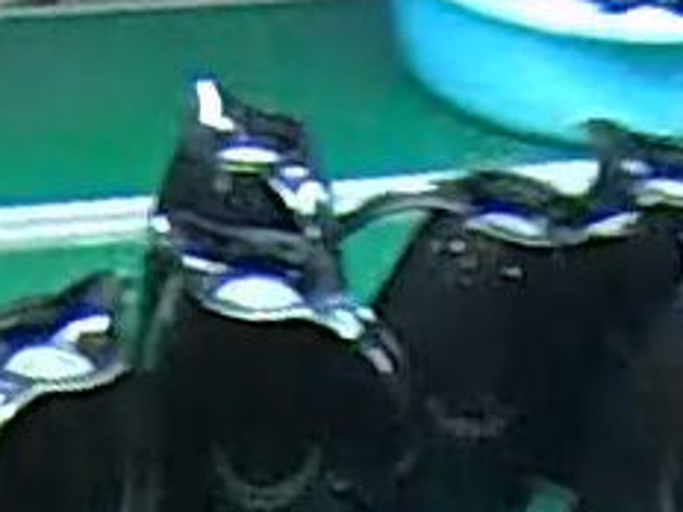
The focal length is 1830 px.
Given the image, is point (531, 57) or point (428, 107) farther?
point (428, 107)

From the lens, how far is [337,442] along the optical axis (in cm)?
103.2

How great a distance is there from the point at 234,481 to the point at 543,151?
0.485m

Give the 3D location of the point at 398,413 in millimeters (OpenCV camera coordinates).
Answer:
(31, 85, 998)

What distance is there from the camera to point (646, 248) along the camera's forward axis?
976 mm

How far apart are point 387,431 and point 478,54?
1.625 feet

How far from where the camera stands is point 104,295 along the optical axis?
2.841ft

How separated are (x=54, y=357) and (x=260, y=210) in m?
0.190

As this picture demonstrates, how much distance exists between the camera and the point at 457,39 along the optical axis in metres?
1.434

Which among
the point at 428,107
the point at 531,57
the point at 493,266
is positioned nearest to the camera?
the point at 493,266

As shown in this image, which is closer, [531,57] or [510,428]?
[510,428]

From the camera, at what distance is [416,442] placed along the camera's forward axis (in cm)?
101.2

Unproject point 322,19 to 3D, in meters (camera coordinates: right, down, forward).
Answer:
(-0.017, -0.199, 1.565)

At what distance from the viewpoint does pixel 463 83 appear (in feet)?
4.886

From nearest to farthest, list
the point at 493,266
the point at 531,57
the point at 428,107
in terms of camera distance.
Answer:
the point at 493,266 < the point at 531,57 < the point at 428,107

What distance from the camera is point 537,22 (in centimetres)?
134.7

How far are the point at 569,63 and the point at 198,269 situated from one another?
0.527 metres

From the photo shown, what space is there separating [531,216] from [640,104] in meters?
0.427

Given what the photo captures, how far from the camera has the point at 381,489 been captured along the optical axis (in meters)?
1.048

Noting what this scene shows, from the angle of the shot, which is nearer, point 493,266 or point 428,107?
point 493,266

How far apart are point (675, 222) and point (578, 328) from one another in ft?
0.251

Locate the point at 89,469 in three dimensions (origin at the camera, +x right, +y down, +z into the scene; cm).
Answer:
(-12.0, 10.3, 87.3)

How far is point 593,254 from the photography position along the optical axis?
3.254 ft
